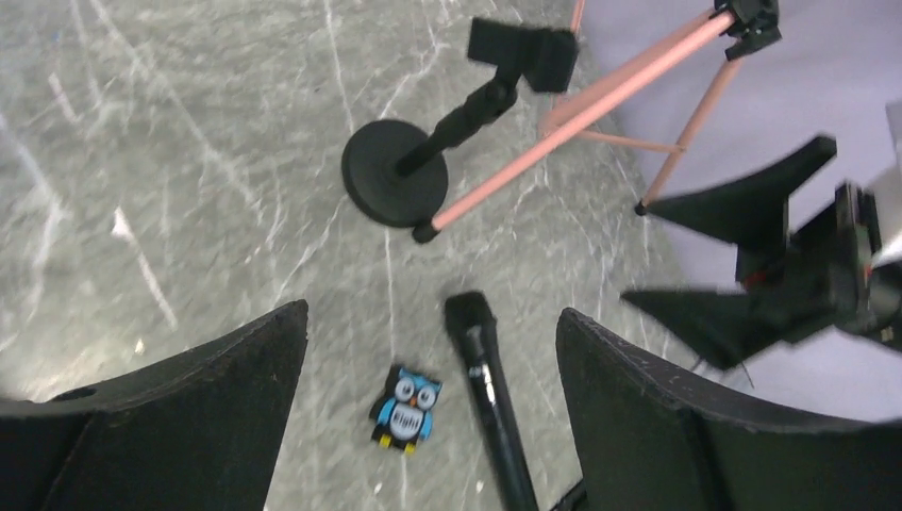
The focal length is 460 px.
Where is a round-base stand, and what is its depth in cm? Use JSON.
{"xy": [399, 201], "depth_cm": 44.1}
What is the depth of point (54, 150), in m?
0.328
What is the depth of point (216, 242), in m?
0.371
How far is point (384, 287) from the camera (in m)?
0.436
